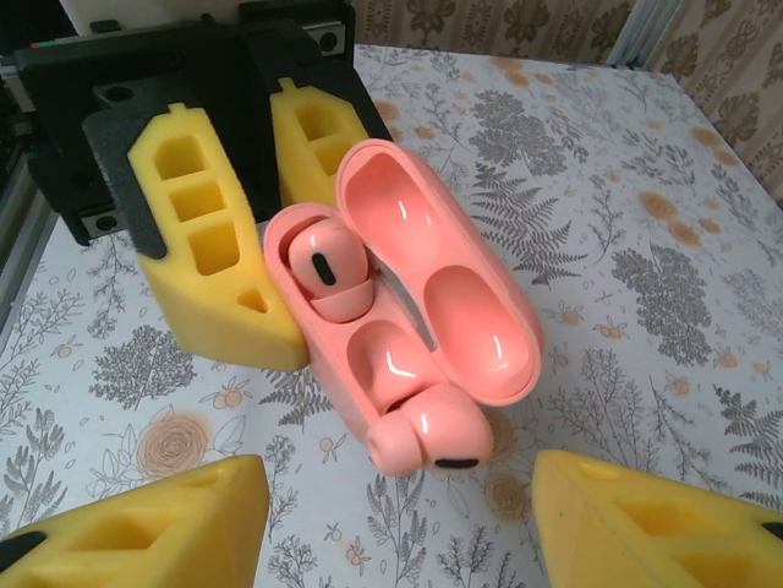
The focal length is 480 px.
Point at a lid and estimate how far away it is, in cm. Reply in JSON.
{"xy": [471, 276], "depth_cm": 9.2}
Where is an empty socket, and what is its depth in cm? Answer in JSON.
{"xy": [389, 361], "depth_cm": 10.2}
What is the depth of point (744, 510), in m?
0.066
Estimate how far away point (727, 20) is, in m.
0.590
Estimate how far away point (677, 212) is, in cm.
48.8
